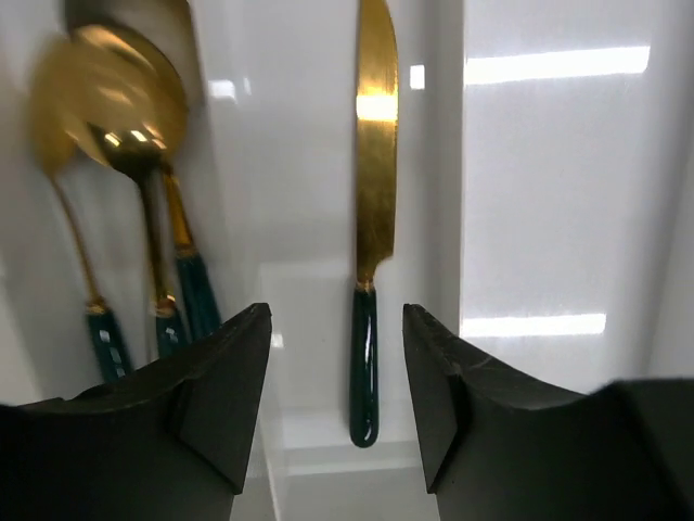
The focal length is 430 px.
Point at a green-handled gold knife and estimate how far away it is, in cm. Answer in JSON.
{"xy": [376, 89], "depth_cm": 15.8}
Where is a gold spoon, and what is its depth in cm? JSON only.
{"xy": [54, 147], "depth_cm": 15.1}
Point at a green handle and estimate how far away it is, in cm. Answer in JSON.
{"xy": [364, 331], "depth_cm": 18.6}
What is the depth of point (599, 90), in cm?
16.2
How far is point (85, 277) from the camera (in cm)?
17.2
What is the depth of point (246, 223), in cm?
17.5
